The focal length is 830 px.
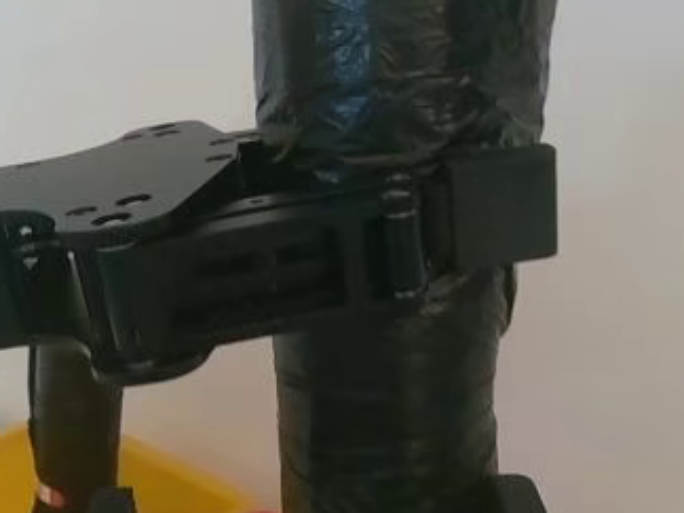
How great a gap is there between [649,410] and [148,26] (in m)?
0.360

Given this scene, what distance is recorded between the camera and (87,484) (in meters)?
0.432

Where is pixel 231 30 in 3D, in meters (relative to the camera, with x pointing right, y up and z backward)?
(-0.064, 0.127, -0.483)

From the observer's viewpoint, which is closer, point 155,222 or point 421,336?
point 155,222

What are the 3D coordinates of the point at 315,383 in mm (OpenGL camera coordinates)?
(-5, -23, -151)

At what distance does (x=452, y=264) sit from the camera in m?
0.137

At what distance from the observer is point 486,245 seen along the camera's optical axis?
0.447ft

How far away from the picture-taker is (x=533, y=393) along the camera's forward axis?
1.345 feet

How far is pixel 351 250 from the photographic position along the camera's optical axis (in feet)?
0.412

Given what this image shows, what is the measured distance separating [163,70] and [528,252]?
0.419 m

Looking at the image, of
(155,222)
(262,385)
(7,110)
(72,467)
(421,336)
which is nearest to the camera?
(155,222)

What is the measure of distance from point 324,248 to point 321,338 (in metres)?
0.026

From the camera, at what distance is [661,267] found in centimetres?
36.5

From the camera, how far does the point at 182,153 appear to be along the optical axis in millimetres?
158

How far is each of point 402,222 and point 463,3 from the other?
3.5cm

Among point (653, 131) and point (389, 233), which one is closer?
point (389, 233)

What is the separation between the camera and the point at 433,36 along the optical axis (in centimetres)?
13.3

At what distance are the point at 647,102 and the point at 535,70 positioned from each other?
0.773 ft

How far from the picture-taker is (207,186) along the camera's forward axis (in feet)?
0.438

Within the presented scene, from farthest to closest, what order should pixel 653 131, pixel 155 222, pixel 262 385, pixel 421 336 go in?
1. pixel 262 385
2. pixel 653 131
3. pixel 421 336
4. pixel 155 222

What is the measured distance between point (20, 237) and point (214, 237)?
3.6 cm

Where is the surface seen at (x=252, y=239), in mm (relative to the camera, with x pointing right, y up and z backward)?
(-13, 2, -123)

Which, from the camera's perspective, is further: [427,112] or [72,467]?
[72,467]
